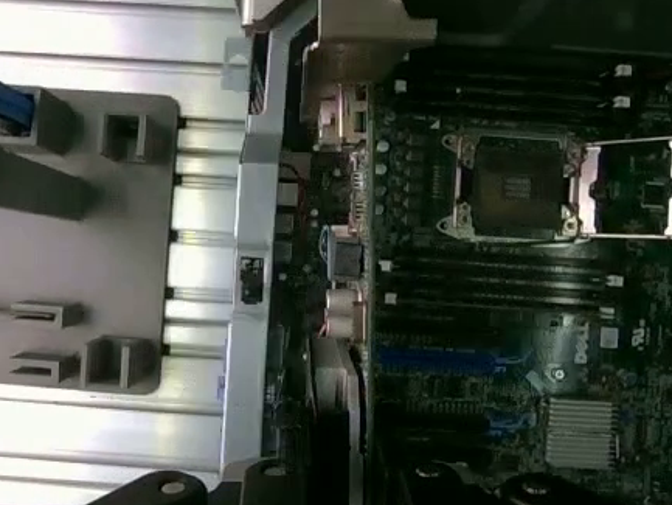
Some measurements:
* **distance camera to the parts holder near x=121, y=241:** 41.4 cm
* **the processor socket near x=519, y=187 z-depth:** 40.7 cm
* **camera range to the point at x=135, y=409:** 41.8 cm
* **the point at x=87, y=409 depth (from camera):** 41.7 cm
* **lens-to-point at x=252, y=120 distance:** 27.1 cm
